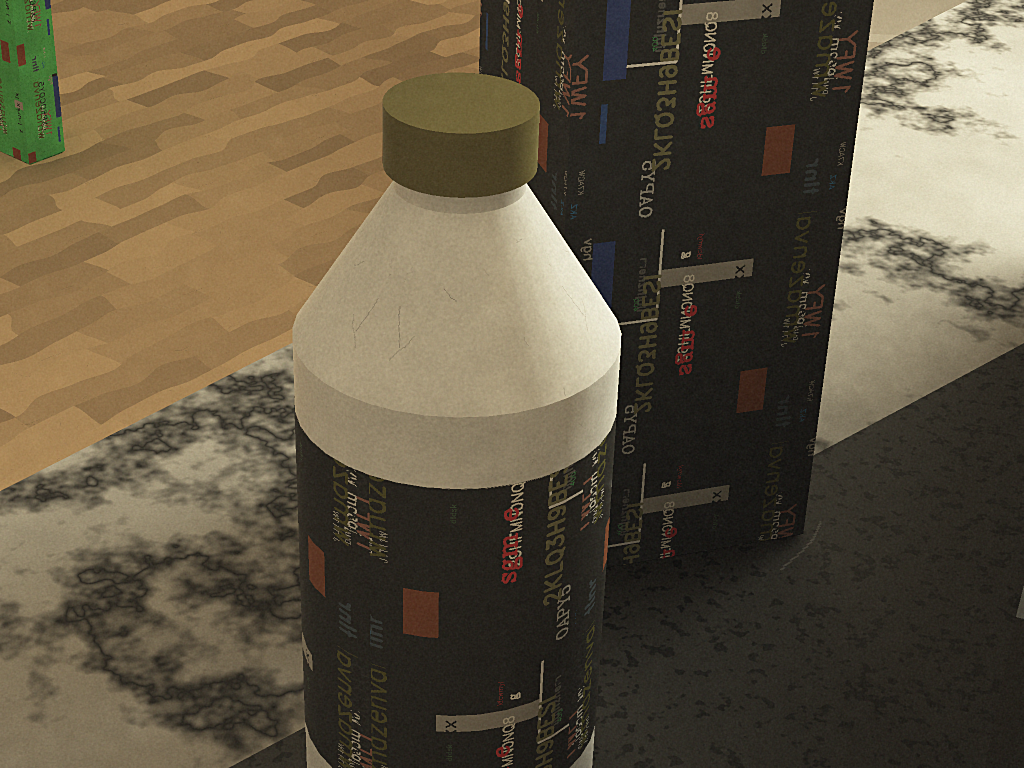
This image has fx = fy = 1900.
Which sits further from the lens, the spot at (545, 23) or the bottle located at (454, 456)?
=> the spot at (545, 23)
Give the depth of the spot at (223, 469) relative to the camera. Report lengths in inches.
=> 21.5 inches
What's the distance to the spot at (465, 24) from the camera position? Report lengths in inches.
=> 123.6 inches
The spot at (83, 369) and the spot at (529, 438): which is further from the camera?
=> the spot at (83, 369)
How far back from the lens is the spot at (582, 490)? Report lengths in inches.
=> 15.1 inches
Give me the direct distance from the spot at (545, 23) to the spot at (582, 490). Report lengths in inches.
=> 4.9 inches
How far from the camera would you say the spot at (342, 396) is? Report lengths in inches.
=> 14.4 inches
